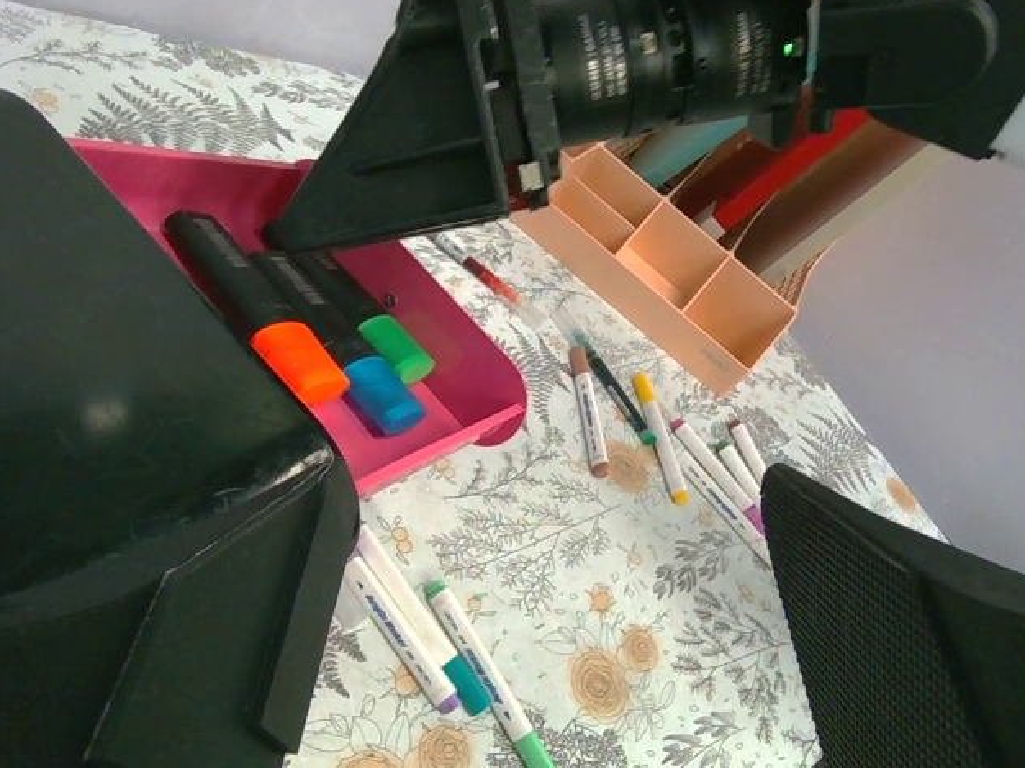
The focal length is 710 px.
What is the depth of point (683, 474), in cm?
57.0
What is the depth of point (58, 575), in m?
0.15
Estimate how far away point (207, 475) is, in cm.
17.7
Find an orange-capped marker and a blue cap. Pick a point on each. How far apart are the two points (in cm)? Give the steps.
Orange-capped marker: pixel (287, 346), depth ≈ 27.6 cm
Blue cap: pixel (379, 392), depth ≈ 29.5 cm
Gap across the image ≈ 3.6 cm
Depth gap = 29.5 - 27.6 = 1.9 cm
Straight-line distance = √(gap across the image² + depth gap²) = √(3.6² + 1.9²) = 4.1 cm
